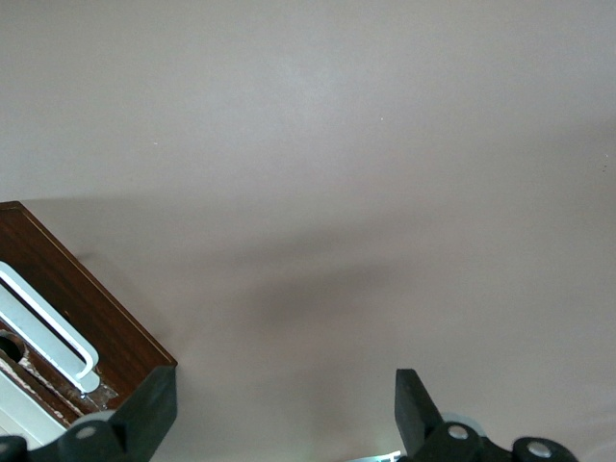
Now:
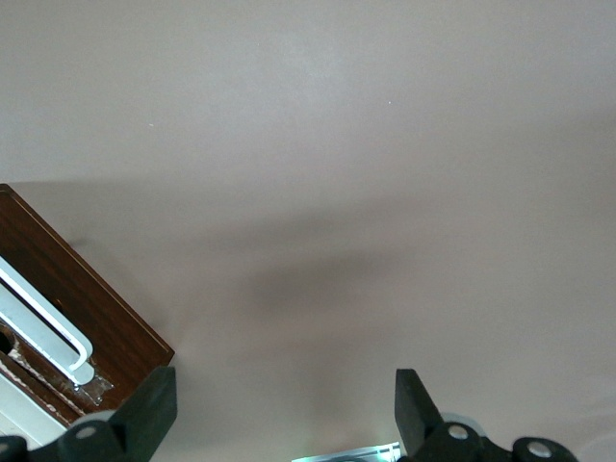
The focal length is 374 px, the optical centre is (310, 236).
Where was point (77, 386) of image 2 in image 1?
[83, 394]
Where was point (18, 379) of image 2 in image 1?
[28, 386]
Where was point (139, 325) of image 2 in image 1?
[142, 336]
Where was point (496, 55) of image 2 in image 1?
[481, 73]
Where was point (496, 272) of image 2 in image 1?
[490, 281]
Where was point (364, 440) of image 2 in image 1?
[365, 450]
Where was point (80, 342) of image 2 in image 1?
[86, 350]
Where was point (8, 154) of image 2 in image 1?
[20, 173]
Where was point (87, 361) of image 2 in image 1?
[92, 370]
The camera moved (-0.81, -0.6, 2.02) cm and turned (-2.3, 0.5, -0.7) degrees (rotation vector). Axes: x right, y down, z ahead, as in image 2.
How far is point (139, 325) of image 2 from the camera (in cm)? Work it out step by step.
Same point in image 1: (142, 336)
Lens distortion: small
Without the rotation = (142, 336) rotated by (2.3, -0.5, 0.7) degrees = (139, 318)
Parallax in y = 318 − 325 = -7 px, too small to triangulate
Estimated depth ≈ 58.8 cm
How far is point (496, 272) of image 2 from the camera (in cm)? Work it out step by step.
Same point in image 1: (490, 281)
Lens distortion: small
Without the rotation = (490, 281) rotated by (2.3, -0.5, 0.7) degrees = (485, 268)
Parallax in x = 485 − 496 = -11 px
Pixels from centre = 485 − 310 = 175 px
Depth = (focal length × move right − pixels from centre × move ahead) / parallax = (374 × (-0.81) − 175 × 2.02) / (-11) = (-302.94 − 353.5) / (-11) = -656.44 / (-11) = 59.7 cm
